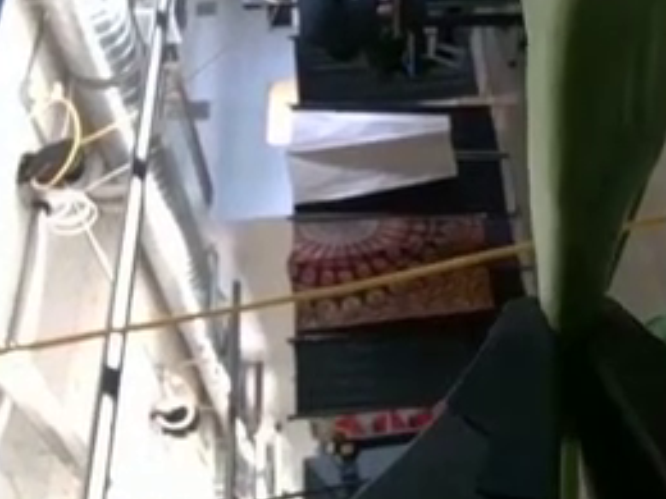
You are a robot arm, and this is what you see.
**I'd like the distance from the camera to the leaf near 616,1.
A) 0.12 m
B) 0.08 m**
B

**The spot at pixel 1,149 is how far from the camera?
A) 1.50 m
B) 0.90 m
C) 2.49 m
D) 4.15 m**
D

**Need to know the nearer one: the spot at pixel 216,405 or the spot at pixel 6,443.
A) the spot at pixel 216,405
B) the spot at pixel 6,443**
B

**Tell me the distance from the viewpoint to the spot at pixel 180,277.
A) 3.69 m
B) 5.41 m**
B

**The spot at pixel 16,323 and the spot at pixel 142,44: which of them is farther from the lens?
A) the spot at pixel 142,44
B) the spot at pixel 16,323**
A

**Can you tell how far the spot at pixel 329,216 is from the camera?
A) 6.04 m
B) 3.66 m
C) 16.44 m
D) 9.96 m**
A

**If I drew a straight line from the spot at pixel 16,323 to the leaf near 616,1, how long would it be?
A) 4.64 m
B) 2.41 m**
A

